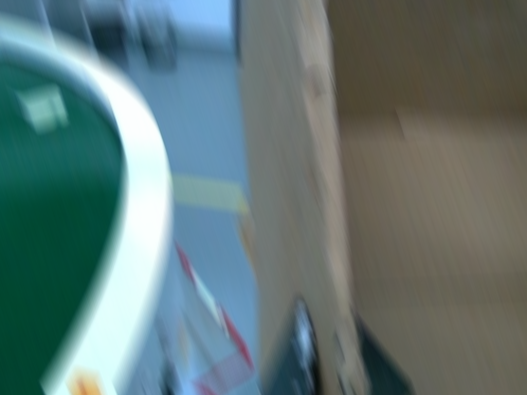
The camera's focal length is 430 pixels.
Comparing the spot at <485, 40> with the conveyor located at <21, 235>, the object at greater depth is the conveyor located at <21, 235>.
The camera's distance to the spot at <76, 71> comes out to 0.953 m.
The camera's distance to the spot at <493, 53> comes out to 0.299 m.
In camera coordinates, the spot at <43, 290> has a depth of 0.530 m.
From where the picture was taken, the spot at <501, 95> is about 0.338 m away.
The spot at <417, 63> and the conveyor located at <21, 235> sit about 0.559 m from each other.
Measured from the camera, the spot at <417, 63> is 0.303 m away.
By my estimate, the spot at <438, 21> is 0.272 m from the camera.
